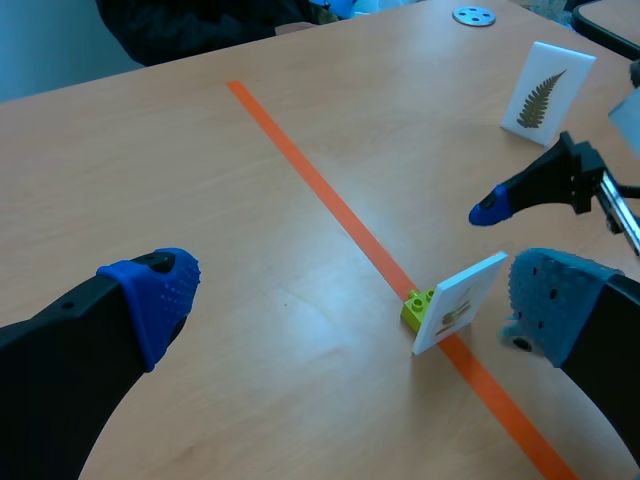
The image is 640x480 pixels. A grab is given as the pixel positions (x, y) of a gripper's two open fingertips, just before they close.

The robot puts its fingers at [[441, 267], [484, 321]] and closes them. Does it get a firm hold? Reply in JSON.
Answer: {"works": true}

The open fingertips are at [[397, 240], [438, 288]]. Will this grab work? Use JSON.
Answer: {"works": false, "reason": "misses"}

